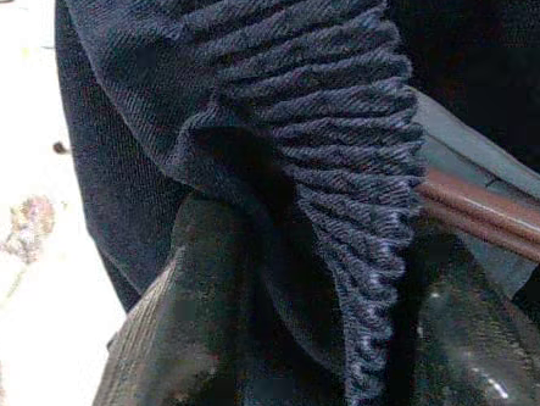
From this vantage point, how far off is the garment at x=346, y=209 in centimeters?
around 6.9 cm
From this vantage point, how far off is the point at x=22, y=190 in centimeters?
around 105.6 cm
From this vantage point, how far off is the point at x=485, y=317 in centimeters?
around 6.0 cm
